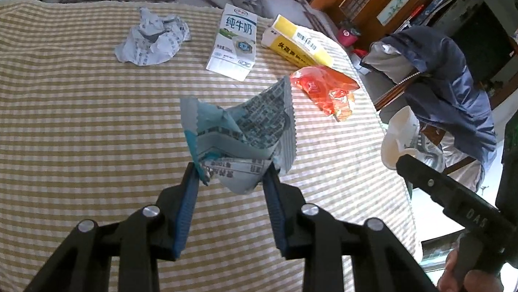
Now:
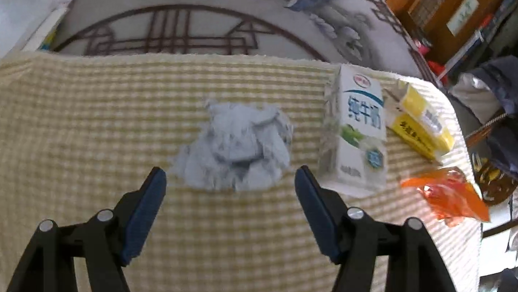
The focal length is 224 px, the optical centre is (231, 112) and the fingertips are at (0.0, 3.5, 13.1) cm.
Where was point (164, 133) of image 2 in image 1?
[110, 40]
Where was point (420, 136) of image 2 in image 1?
[298, 54]
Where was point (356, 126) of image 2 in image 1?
[231, 30]
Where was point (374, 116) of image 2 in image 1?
[247, 28]
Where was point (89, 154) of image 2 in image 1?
[62, 52]
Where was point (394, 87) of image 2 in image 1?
[272, 21]
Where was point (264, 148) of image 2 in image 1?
[167, 29]
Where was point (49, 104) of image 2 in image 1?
[33, 29]
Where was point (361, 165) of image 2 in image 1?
[232, 47]
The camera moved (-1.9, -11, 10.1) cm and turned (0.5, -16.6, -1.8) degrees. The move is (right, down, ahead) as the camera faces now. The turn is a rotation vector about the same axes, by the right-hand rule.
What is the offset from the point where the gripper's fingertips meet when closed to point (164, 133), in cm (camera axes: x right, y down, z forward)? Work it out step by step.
Match in image 1: (110, 40)
Lens distortion: too large to triangulate
Depth: about 17.6 cm
Right of the camera: about -5.5 cm
Down from the camera: about 1.7 cm
Offset = (right, down, depth) - fingertips = (-5.5, 1.7, 17.6) - (0.0, 3.5, 13.1) = (-5.5, -1.8, 4.5) cm
Is that point where the fingertips would close? no
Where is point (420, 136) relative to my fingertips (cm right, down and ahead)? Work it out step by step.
Match in image 1: (298, 54)
Lens distortion: too large to triangulate
Depth: about 18.6 cm
Right of the camera: about 21.6 cm
Down from the camera: about 2.8 cm
Offset = (right, down, depth) - fingertips = (21.6, 2.8, 18.6) - (0.0, 3.5, 13.1) = (21.6, -0.7, 5.5) cm
Is that point where the fingertips would close? no
